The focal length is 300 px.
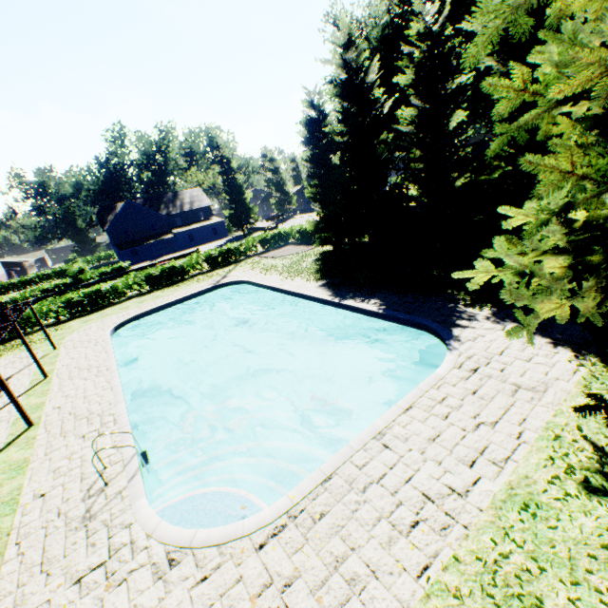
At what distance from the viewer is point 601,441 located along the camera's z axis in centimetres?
561

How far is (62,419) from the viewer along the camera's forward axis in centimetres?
1072

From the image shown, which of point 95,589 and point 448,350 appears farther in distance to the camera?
point 448,350

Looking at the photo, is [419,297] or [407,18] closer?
[419,297]

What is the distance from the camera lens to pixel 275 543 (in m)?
5.25

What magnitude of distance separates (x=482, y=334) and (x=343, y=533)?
23.9ft

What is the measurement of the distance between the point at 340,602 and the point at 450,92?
19.7 metres

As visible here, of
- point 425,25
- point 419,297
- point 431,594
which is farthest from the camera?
point 425,25

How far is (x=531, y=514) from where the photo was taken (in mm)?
4766

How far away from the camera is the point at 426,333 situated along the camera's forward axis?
11.3m

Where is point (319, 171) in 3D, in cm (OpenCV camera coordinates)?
(128, -1080, 2478)

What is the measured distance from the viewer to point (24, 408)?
1059cm

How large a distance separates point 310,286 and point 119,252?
53.7 meters

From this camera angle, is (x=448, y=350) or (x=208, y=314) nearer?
(x=448, y=350)

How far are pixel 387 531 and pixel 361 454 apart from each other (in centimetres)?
160

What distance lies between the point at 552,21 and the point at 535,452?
654 cm

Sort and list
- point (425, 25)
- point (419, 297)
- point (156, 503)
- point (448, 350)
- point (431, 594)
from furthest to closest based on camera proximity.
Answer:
point (425, 25), point (419, 297), point (448, 350), point (156, 503), point (431, 594)

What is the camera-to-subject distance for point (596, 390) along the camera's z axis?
21.9ft

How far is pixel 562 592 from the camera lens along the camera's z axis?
391 cm

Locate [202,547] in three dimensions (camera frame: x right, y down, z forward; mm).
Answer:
(-1819, 4380, 5465)

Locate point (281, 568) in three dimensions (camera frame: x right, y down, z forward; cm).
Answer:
(-36, 425, 488)

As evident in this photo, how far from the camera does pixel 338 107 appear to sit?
20.5 m

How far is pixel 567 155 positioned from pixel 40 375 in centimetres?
2058
